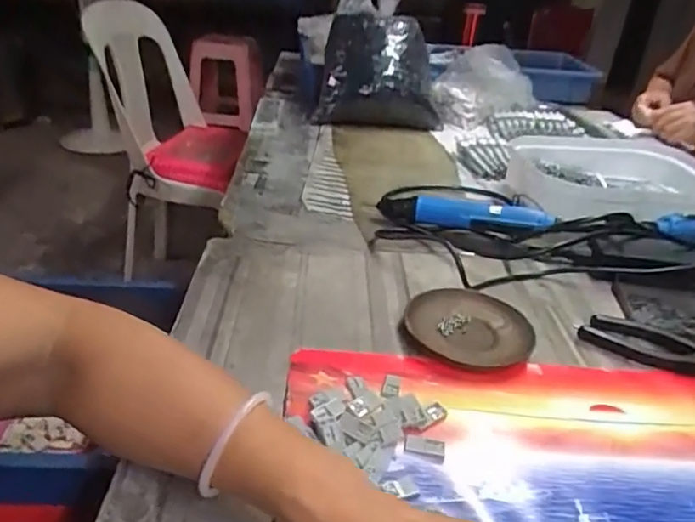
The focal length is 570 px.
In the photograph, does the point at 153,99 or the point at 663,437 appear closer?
the point at 663,437

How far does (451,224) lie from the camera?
0.713 metres

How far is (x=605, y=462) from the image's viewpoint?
16.22 inches

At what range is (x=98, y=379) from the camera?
328mm

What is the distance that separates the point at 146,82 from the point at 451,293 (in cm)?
142.0

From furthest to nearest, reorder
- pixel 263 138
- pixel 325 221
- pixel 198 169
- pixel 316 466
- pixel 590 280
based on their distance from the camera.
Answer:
pixel 198 169 → pixel 263 138 → pixel 325 221 → pixel 590 280 → pixel 316 466

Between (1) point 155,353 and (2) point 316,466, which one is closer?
(2) point 316,466

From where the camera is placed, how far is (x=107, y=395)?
0.327 m

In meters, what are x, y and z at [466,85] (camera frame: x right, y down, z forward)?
(0.254, -0.373, 1.206)

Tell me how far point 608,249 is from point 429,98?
0.632 meters

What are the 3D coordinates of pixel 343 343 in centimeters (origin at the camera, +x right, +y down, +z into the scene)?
(-0.3, 7.5, 51.8)

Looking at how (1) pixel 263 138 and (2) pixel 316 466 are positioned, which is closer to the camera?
(2) pixel 316 466

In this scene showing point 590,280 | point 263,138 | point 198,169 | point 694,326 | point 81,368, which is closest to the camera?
point 81,368

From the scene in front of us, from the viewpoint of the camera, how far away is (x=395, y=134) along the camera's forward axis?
3.638ft

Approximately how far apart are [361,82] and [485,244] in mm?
536

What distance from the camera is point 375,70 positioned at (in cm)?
113.0

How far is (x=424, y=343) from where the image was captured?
50.7cm

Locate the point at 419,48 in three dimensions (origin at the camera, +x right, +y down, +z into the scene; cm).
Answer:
(15.0, -44.4, 118.9)

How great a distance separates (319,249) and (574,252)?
0.983 feet

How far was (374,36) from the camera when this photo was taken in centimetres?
112.1

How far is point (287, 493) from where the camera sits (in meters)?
0.285

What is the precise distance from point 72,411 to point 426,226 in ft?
1.599

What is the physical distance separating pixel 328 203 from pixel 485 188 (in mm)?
259
